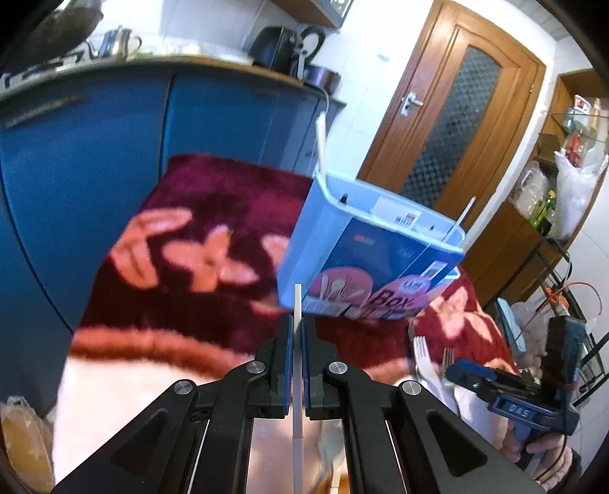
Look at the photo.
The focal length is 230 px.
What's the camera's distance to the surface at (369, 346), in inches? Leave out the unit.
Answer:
8.2
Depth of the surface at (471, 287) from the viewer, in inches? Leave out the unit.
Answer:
15.0
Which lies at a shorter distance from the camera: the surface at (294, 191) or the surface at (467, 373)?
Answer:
surface at (467, 373)
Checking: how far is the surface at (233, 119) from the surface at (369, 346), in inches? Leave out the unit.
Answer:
27.0
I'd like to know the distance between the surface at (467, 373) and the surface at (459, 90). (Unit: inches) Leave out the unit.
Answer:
61.5
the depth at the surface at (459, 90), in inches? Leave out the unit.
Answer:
34.6
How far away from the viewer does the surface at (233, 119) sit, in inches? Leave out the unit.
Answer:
23.3
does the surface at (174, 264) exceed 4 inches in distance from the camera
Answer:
yes
